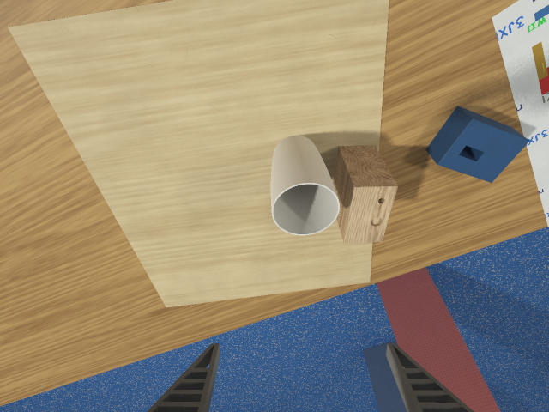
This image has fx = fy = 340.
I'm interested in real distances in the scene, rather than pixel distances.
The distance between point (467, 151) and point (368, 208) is 13.4 centimetres.
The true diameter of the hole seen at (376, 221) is 1.1 centimetres.
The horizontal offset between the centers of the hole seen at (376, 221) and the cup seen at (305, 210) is 7.7 centimetres.
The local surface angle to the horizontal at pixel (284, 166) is 87 deg.
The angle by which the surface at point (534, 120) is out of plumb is 90 deg.
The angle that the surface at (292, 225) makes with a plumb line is 1 deg.
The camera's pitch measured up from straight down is 39 deg.
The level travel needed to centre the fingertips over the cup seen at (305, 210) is 5.4 centimetres.
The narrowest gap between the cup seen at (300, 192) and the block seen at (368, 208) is 1.5 centimetres.
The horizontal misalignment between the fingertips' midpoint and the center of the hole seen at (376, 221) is 12.2 centimetres.
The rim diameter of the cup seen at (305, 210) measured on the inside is 5.4 centimetres.
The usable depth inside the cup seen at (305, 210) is 8.3 centimetres.
